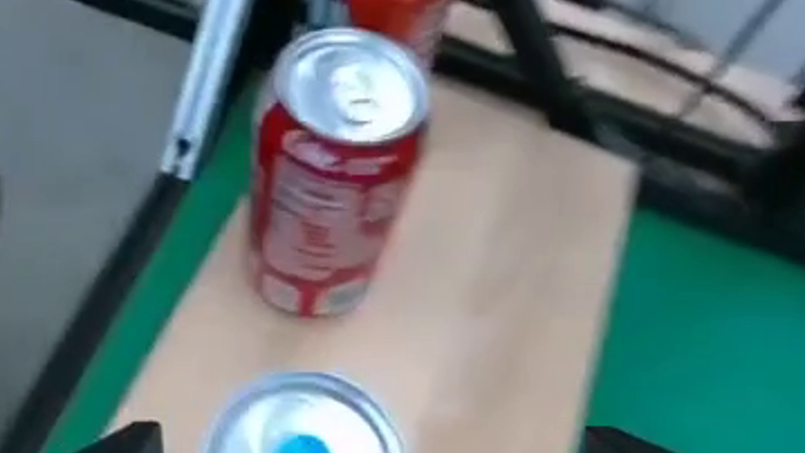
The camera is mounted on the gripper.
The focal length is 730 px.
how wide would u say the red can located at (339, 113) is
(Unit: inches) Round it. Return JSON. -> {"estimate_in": 2}
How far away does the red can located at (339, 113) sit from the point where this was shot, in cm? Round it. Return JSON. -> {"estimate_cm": 24}
